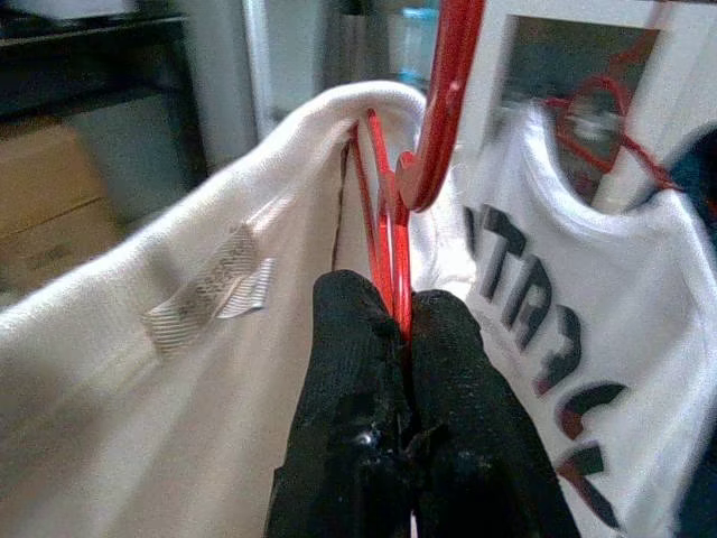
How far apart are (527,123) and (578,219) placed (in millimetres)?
121

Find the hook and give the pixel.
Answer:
(443, 101)

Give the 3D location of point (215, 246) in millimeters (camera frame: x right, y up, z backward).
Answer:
(-41, 5, -132)

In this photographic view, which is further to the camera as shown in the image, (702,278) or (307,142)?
(702,278)

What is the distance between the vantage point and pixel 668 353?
29.0 cm

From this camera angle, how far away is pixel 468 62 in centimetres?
6.1

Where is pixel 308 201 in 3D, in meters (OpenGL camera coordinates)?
(-0.016, 0.021, -0.154)

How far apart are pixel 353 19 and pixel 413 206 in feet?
4.110

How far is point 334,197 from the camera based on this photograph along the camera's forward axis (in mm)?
158

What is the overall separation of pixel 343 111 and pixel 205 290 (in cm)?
7.1

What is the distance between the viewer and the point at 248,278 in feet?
0.471

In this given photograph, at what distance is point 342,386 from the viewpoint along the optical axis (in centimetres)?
6.3

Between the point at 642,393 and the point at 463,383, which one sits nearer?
the point at 463,383

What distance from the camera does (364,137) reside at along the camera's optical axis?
14.9cm

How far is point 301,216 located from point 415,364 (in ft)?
0.303

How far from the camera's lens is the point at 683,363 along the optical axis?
27.6 cm

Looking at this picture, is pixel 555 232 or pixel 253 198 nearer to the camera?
pixel 253 198

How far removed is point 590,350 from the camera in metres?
0.361
